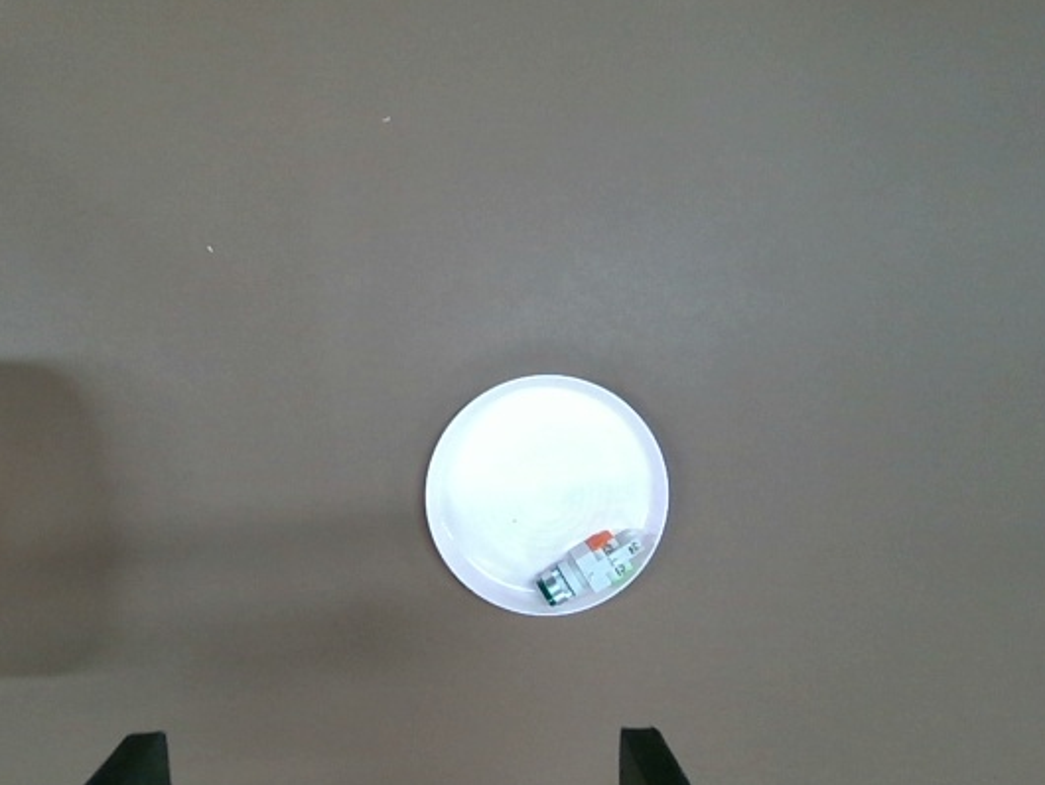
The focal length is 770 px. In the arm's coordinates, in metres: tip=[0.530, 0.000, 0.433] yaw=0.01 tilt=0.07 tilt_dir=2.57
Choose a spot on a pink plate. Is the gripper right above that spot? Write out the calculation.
Pink plate: at (531, 474)
Going straight down, the gripper lands at: (459, 498)
Error right in the image ~ 0.056 m
Error up in the image ~ 0.018 m
Image right, in the arm's axes = (cos(yaw), sin(yaw)) = (cos(0.01), sin(0.01)) = (1.000, 0.010)
Image up, in the arm's axes = (-sin(yaw), cos(yaw)) = (-0.010, 1.000)
Move = error right * image right + error up * image up = 0.056 * (1.000, 0.010) + 0.018 * (-0.010, 1.000) = (0.056, 0.019) m
Target = tip + move = (0.530, 0.000) + (0.056, 0.019) = (0.586, 0.019) m
Distance to move = sqrt(0.056**2 + 0.019**2) = 0.059 m
Lined up (within 0.02 m)? 0.059 >= 0.02, so no
